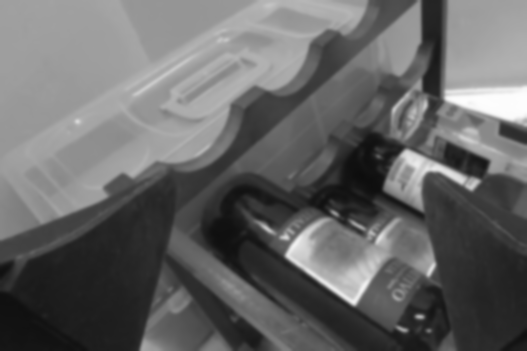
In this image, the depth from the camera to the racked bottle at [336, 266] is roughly 28 cm.
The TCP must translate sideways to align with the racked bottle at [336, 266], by 2 cm right.
